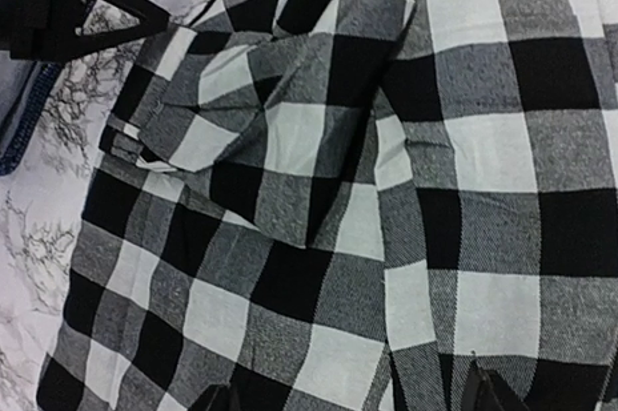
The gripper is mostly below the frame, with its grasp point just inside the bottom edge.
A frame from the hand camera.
Is the checked cloth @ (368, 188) less than 39cm away from the gripper tips or not?
A: Yes B: No
A
